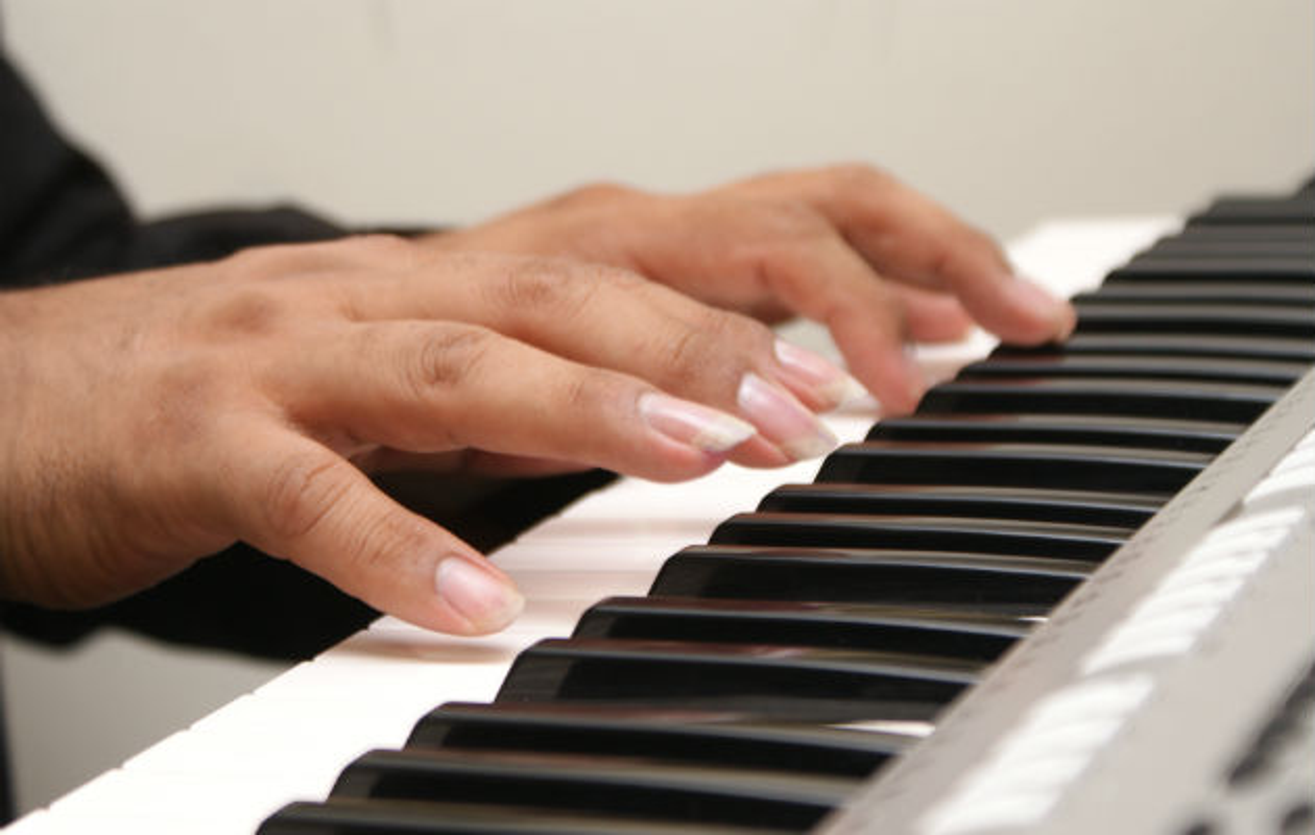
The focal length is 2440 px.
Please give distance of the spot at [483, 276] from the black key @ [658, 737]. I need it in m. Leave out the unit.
0.173
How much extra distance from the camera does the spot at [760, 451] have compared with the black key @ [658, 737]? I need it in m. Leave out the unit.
0.099
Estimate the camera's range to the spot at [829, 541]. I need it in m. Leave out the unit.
0.468
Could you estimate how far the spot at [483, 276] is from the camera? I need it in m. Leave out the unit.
0.535
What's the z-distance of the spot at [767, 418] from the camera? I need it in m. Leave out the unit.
0.490
